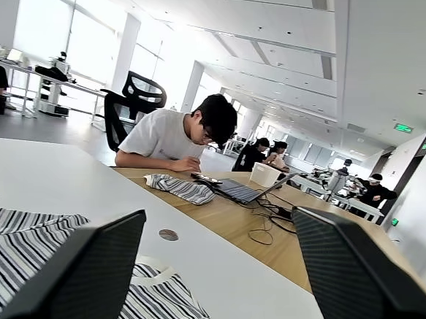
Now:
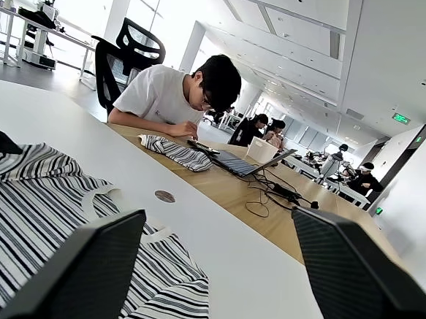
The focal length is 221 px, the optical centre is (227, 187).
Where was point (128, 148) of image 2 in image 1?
[134, 189]
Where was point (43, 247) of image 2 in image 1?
hidden
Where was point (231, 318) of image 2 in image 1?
out of view
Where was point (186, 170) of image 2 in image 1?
[189, 204]
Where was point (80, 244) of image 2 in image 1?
on the gripper
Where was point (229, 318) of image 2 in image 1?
out of view
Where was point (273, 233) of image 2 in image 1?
[278, 260]
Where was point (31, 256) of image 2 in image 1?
hidden
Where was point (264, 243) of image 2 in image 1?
[267, 274]
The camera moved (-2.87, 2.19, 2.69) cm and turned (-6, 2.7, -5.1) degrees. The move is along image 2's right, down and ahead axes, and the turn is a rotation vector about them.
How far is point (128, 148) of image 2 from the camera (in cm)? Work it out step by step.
Match in image 1: (134, 189)
Lens distortion: small
With the camera's turn undone = (134, 189) rotated by (6, -2.7, 5.1) degrees = (122, 157)
Parallax in y = 157 - 148 = 9 px, too small to triangulate
Estimated depth ~ 59.5 cm
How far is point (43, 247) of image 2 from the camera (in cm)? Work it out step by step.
Match in image 1: hidden, so can't triangulate
Estimated depth ~ 24.1 cm
